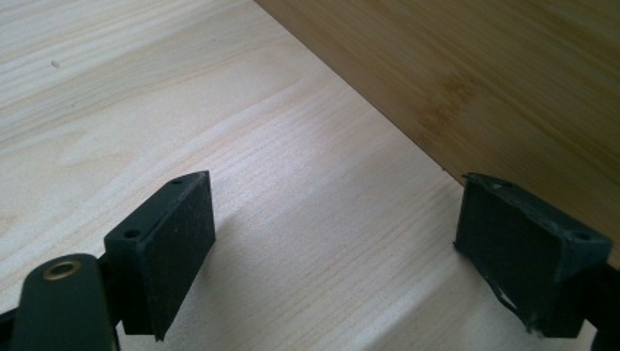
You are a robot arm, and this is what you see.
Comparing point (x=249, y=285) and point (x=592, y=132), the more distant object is point (x=249, y=285).
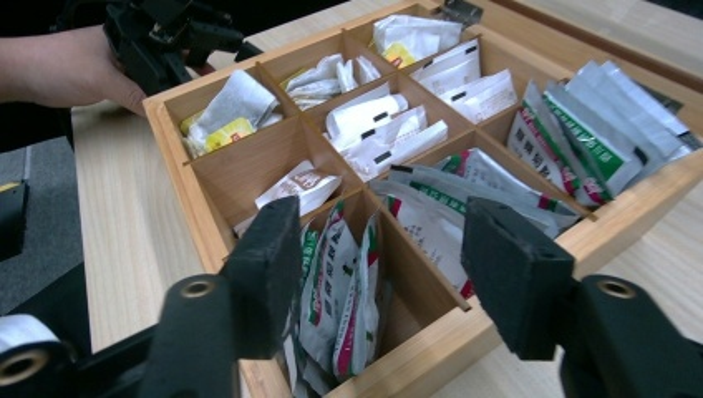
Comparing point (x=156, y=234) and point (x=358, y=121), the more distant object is point (x=156, y=234).
